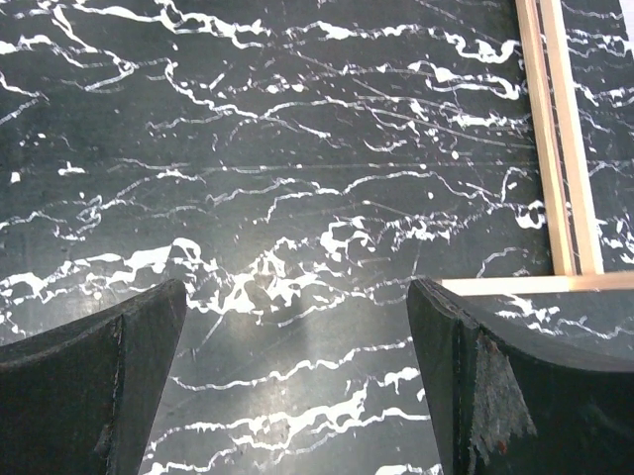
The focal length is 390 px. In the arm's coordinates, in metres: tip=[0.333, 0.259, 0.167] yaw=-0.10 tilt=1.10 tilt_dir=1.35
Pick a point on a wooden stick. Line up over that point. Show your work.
Wooden stick: at (551, 173)
Going straight down, the gripper lands at: (253, 303)
Error right in the picture ~ 0.267 m
Error up in the picture ~ 0.119 m
Picture right, in the arm's axes = (cos(yaw), sin(yaw)) = (cos(-0.10), sin(-0.10)) = (0.995, -0.100)
Picture up, in the arm's axes = (-sin(yaw), cos(yaw)) = (0.100, 0.995)
Move = error right * picture right + error up * picture up = 0.267 * (0.995, -0.100) + 0.119 * (0.100, 0.995) = (0.278, 0.092) m
Target = tip + move = (0.333, 0.259) + (0.278, 0.092) = (0.611, 0.351) m
Length of the move = sqrt(0.278**2 + 0.092**2) = 0.293 m
Already lined up (within 0.02 m)? 0.293 >= 0.02, so no
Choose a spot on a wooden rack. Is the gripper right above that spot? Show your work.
Wooden rack: at (590, 277)
Going straight down, the gripper lands at: (253, 303)
Error right in the picture ~ 0.268 m
Error up in the picture ~ 0.021 m
Picture right, in the arm's axes = (cos(yaw), sin(yaw)) = (cos(-0.10), sin(-0.10)) = (0.995, -0.100)
Picture up, in the arm's axes = (-sin(yaw), cos(yaw)) = (0.100, 0.995)
Move = error right * picture right + error up * picture up = 0.268 * (0.995, -0.100) + 0.021 * (0.100, 0.995) = (0.269, -0.006) m
Target = tip + move = (0.333, 0.259) + (0.269, -0.006) = (0.602, 0.253) m
Length of the move = sqrt(0.269**2 + (-0.006)**2) = 0.269 m
Lined up (within 0.02 m)? 0.269 >= 0.02, so no
